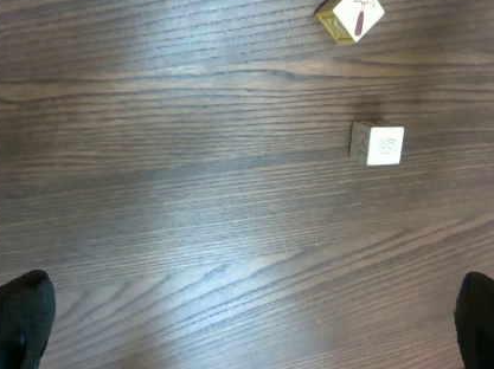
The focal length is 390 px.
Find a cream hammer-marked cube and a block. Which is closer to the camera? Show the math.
Cream hammer-marked cube: pixel (374, 137), depth ≈ 29.7 cm
Block: pixel (351, 10), depth ≈ 26.5 cm
Depths: 26.5 < 29.7
Closer: block
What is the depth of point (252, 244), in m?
0.328
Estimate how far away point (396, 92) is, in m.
0.326
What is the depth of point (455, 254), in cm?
39.4
